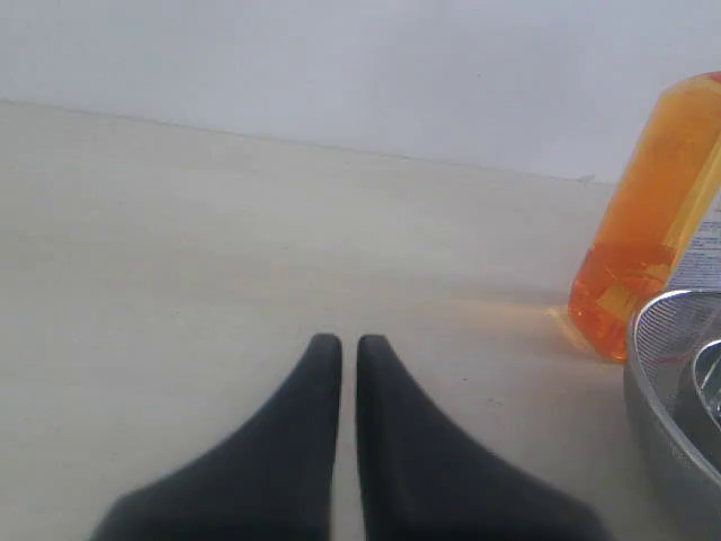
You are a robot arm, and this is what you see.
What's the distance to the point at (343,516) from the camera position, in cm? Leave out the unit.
27.5
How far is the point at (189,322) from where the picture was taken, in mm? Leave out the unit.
382
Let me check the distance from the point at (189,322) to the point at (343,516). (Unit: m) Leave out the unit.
0.172
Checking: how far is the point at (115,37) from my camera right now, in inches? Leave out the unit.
23.8
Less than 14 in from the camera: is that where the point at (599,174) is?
no
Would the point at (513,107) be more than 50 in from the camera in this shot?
no
